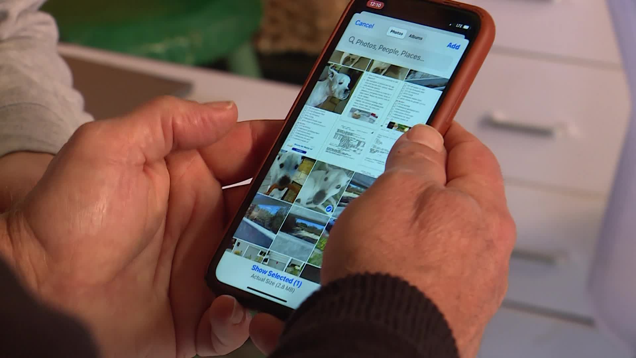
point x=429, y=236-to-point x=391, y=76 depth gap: 7.3 cm
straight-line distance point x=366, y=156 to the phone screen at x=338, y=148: 1.3 cm
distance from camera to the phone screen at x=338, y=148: 35.0 cm
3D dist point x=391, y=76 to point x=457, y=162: 5.5 cm
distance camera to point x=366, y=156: 34.4 cm
